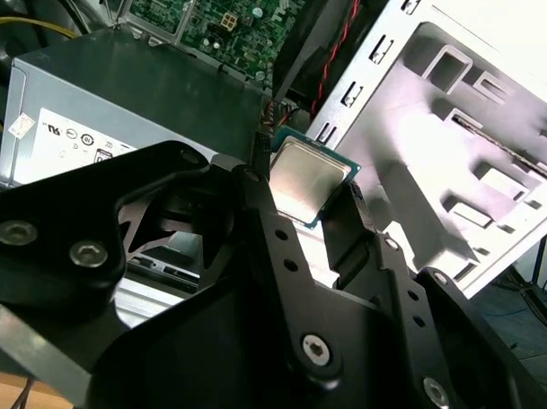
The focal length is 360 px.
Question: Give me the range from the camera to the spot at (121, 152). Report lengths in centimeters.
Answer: Looks like 19.4 cm.

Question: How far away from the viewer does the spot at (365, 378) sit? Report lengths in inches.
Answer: I'd say 2.7 in.

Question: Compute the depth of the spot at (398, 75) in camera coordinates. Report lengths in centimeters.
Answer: Depth: 31.7 cm.

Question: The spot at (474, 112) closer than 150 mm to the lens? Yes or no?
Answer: no

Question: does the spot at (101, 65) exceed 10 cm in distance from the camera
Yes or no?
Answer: yes

